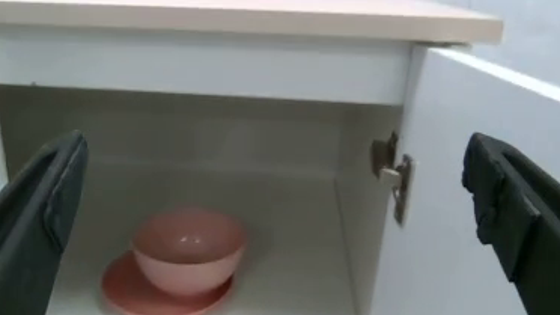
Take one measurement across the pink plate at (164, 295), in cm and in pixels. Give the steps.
Actual span ≈ 14.4 cm
Endpoints: (102, 279), (214, 308)
Span in the image = sqrt((214 - 102)^2 + (308 - 279)^2) = 116 px
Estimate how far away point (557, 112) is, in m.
0.213
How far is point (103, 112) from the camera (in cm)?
89.5
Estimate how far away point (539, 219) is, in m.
0.091
